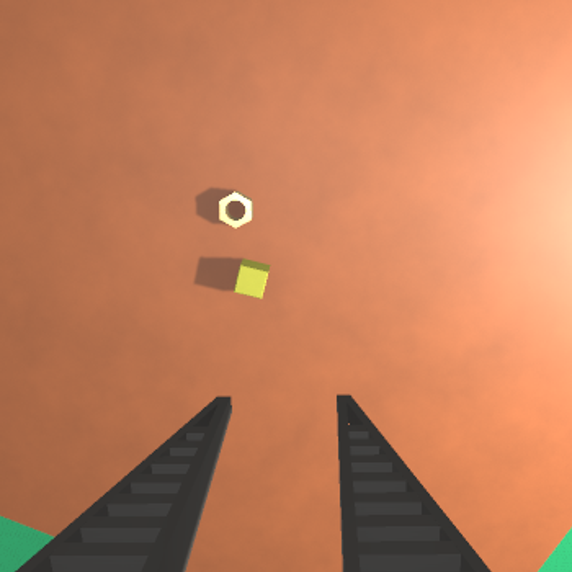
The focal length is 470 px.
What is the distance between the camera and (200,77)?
1.186ft

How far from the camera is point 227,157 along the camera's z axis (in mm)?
380

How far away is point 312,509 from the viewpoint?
48.2 cm

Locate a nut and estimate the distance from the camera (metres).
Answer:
(232, 219), 0.383 metres

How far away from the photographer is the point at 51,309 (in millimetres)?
427

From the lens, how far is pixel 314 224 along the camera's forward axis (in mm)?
394

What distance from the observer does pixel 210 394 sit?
17.59 inches

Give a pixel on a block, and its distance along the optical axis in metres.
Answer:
(252, 278), 0.386 metres

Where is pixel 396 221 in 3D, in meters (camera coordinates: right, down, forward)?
(0.095, -0.056, 0.390)

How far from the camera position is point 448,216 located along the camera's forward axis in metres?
0.387

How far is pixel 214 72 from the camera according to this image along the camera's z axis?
0.360 metres

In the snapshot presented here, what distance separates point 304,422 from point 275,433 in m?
0.030

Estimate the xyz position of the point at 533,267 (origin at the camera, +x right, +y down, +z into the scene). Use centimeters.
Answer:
(22.0, -1.7, 39.8)
